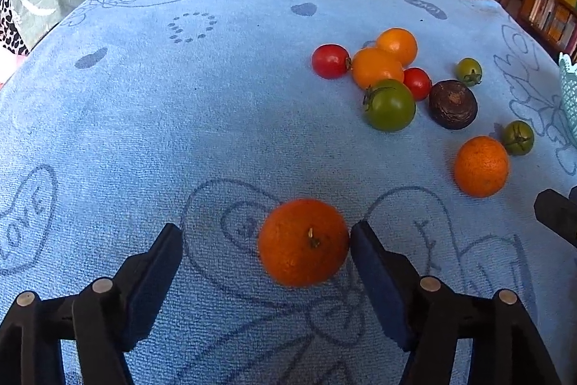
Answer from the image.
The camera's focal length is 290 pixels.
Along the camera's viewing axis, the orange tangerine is 107 mm out.
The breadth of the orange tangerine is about 37 mm.
